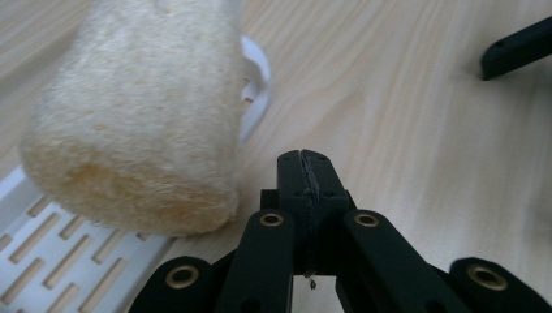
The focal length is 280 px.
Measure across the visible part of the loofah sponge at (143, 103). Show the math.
Real span ≈ 8.1 cm
Opposite edges: (55, 78), (248, 134)
Apparent span = √((248 − 55)² + (134 − 78)²) = 201 px
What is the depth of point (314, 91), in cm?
16.4
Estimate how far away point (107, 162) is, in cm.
7.0
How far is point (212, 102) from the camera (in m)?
0.09
